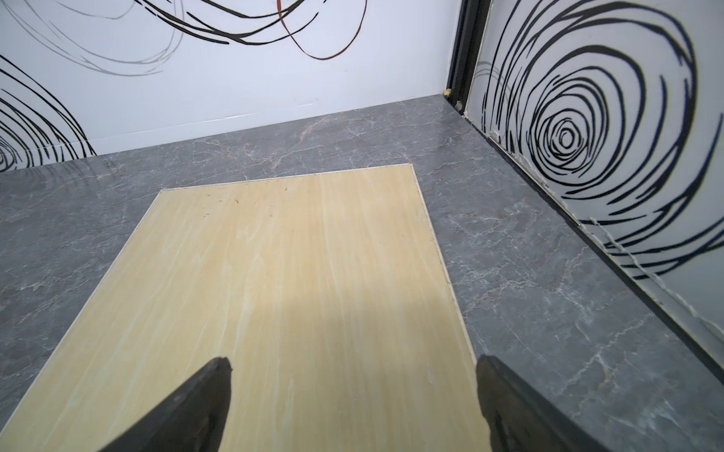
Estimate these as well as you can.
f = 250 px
### How far do the fingertips need to slide left or right to match up with the large pale plywood board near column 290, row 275?
left by 2.2 in

### How much approach distance remains between the fingertips and the large pale plywood board?
4.3 in

